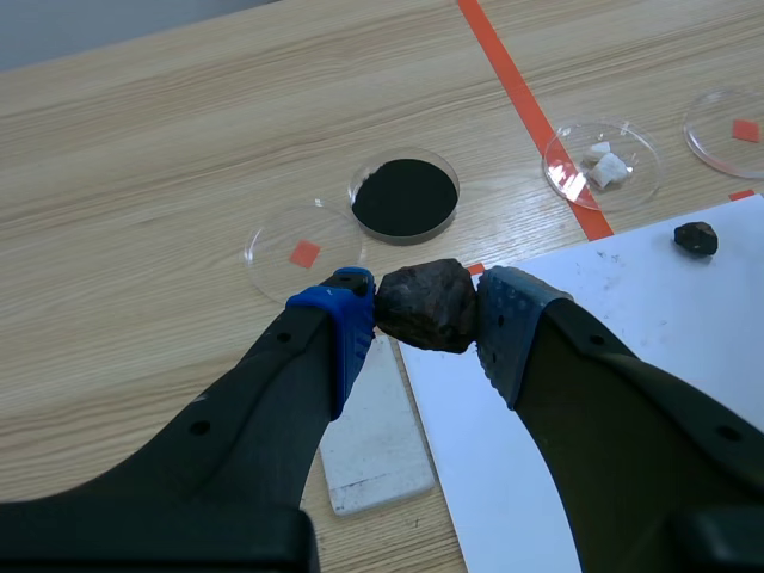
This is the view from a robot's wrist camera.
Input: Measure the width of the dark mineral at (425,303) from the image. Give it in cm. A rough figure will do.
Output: Approximately 3 cm
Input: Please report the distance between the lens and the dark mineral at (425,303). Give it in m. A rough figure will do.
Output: Approximately 0.14 m
